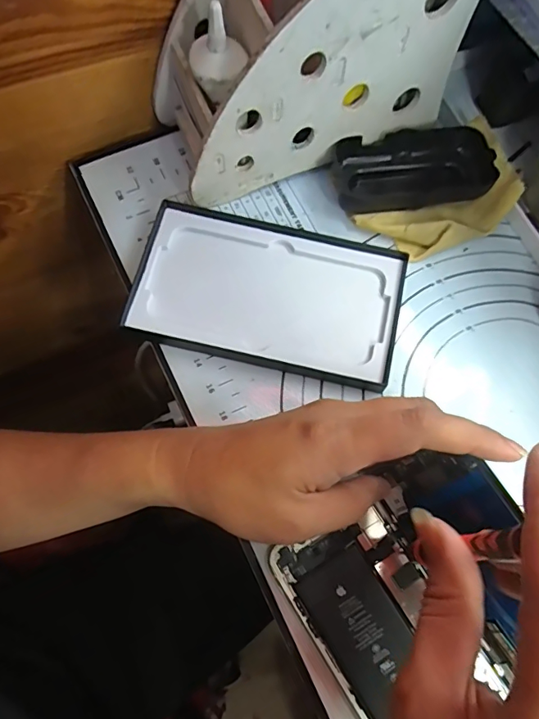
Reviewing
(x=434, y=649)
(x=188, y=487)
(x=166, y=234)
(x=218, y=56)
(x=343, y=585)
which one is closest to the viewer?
(x=434, y=649)

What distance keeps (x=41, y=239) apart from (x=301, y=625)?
36.0 cm

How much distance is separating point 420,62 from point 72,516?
346 mm

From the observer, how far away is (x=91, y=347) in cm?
57.3

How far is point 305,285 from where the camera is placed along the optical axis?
0.324 m

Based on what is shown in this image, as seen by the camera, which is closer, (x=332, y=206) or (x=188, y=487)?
(x=188, y=487)

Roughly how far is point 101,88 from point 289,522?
0.977 feet

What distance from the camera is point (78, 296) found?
1.605 ft

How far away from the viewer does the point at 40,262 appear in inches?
16.86

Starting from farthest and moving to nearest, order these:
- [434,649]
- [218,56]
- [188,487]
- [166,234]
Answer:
[166,234], [218,56], [188,487], [434,649]

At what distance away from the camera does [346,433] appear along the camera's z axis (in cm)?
20.5

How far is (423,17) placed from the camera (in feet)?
0.940

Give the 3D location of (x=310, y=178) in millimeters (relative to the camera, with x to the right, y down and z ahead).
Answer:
(30, -128, 358)

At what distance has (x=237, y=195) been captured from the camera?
348mm

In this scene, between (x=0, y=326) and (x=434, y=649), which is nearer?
(x=434, y=649)

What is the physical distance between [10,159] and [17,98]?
4.5cm

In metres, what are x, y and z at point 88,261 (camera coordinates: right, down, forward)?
(-0.167, -0.087, 0.451)

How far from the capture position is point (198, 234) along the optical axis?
1.096 feet

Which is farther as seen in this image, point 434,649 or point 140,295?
point 140,295

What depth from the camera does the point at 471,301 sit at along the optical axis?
32.5 centimetres

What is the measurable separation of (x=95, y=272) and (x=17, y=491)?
0.868 feet

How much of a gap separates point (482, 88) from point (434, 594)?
37.9cm

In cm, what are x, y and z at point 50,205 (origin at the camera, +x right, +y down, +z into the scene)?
(-17.0, -11.6, 38.5)
